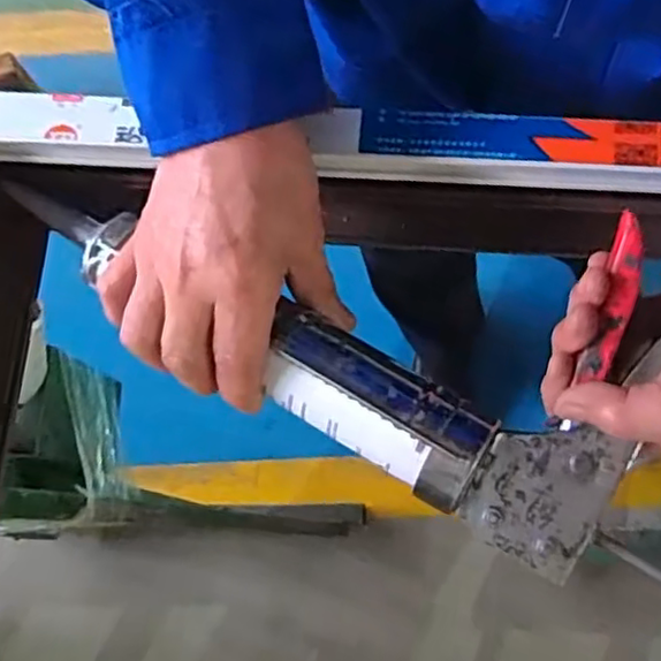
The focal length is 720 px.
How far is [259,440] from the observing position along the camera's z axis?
129.0 centimetres

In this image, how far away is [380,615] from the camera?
1141 millimetres

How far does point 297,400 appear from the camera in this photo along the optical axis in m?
0.367

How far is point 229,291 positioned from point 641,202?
0.781 ft

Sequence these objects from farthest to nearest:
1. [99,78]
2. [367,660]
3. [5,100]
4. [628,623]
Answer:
[99,78] → [367,660] → [628,623] → [5,100]

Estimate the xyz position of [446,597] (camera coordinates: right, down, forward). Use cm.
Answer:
(18.6, 42.9, 112.3)

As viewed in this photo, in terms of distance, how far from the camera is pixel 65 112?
1.329ft

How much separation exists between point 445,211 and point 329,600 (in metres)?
0.878

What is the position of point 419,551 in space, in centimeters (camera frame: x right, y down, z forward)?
(14.7, 36.2, 115.5)

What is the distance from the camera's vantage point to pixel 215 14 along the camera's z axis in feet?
1.055

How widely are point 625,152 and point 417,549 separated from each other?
3.001ft

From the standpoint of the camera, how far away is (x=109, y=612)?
3.987 ft

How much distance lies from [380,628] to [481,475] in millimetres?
893

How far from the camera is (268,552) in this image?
1.196 m

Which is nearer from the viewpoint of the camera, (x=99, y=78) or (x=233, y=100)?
(x=233, y=100)

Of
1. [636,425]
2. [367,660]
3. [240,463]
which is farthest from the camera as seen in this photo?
[240,463]

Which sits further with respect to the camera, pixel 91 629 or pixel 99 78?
pixel 99 78

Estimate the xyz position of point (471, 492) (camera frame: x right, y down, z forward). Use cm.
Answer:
(6.9, 7.9, 34.1)

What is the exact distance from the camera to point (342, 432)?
360 millimetres

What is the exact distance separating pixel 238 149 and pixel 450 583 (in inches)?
37.80

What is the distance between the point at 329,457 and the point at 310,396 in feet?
2.846

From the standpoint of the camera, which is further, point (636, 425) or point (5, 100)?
point (5, 100)

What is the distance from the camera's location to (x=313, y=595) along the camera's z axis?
116.5 cm
